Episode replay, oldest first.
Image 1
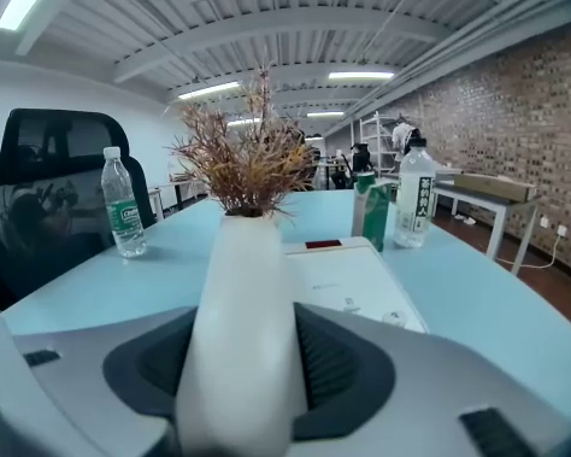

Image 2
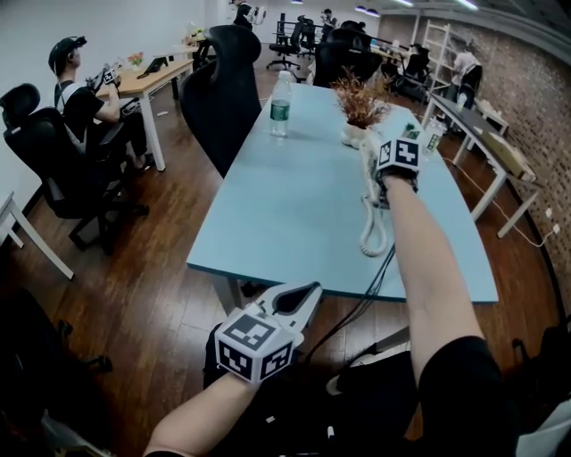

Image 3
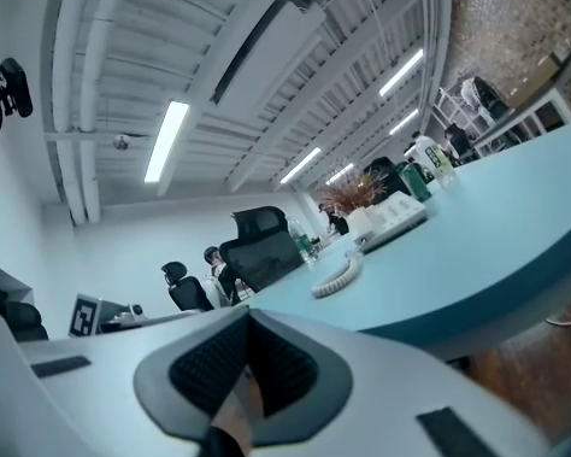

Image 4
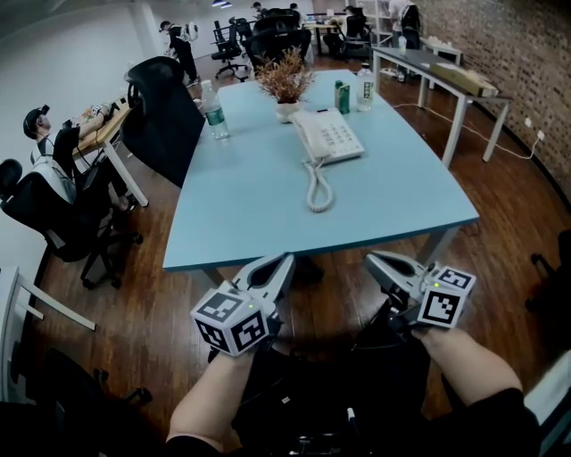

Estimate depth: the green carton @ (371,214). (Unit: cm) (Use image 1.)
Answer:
26.6 cm
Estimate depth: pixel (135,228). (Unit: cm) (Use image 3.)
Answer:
234.5 cm
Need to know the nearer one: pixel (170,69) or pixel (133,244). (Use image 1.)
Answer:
Pixel (133,244)
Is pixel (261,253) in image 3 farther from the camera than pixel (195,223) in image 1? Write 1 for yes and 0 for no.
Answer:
1
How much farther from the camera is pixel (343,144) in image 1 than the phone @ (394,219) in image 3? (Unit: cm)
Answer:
448.9 cm
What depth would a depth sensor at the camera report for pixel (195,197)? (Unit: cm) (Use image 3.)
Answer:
331.3 cm
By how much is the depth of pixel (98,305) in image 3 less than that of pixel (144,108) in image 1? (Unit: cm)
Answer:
223.1 cm
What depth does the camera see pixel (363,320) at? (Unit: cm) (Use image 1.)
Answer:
8.7 cm
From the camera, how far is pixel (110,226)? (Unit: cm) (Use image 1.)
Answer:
34.7 cm
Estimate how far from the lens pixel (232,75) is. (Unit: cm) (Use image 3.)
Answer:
157.8 cm
